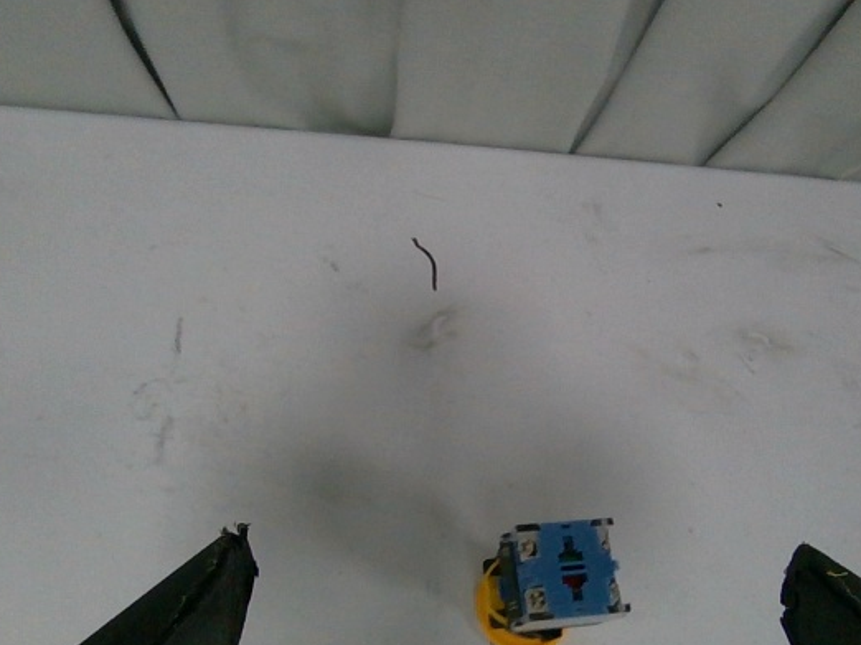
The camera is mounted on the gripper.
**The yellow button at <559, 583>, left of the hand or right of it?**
Right.

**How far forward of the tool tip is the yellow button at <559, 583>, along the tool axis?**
Approximately 6.7 cm.

